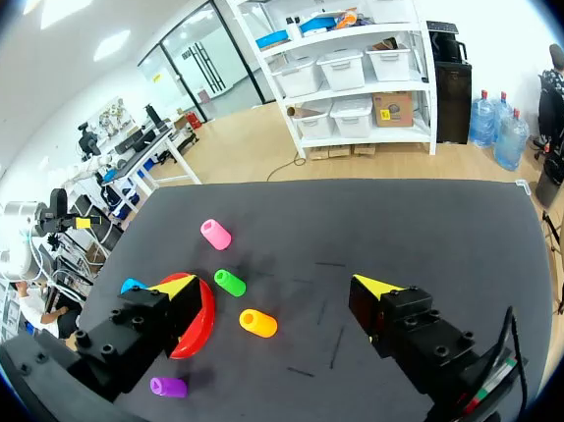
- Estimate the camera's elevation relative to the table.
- 28.0 cm.
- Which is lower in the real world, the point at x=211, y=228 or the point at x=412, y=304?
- The point at x=211, y=228.
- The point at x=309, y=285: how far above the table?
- 0.0 cm.
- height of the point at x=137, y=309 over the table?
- 23.6 cm.
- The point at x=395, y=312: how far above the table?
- 19.8 cm.
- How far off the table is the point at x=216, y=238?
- 3.1 cm.
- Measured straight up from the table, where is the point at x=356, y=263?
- 0.0 cm.
